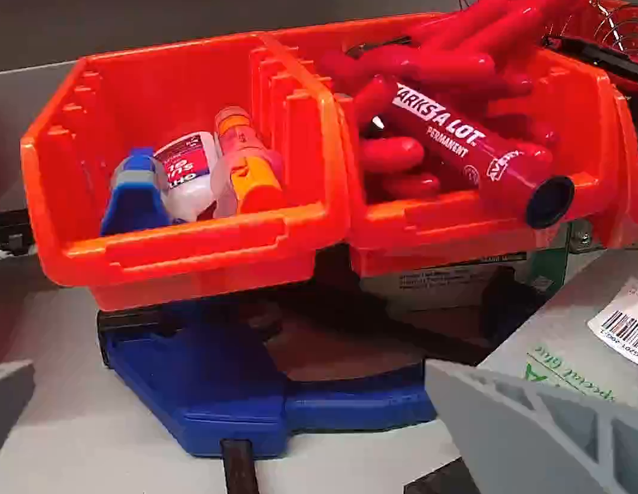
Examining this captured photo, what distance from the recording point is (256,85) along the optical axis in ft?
0.94

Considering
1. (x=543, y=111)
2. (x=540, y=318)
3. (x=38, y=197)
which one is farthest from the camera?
(x=540, y=318)

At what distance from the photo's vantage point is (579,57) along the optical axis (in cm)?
26.5

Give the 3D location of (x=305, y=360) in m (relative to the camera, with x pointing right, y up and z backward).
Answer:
(-0.006, -0.060, -0.309)

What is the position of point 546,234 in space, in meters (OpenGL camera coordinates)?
(0.086, 0.004, -0.226)

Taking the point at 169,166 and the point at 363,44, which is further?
the point at 363,44

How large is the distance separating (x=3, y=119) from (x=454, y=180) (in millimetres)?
240

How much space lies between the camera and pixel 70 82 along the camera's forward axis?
0.803ft

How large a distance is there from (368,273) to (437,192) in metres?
0.04

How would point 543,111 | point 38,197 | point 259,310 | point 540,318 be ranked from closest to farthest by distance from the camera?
point 38,197, point 543,111, point 540,318, point 259,310

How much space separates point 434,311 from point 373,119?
0.15 meters

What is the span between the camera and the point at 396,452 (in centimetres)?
26.0

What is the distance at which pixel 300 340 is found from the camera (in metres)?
0.32

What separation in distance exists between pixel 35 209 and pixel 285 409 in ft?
0.47

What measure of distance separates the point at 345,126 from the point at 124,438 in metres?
0.18

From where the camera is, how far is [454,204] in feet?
0.69

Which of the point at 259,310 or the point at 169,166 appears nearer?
the point at 169,166

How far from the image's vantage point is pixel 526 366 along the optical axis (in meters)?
0.24

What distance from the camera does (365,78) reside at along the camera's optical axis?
26.7cm

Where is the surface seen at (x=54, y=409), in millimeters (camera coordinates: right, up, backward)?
(-134, -86, -284)

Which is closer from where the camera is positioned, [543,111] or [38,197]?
[38,197]

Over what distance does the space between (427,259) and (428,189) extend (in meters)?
0.03

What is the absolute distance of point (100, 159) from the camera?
9.24 inches
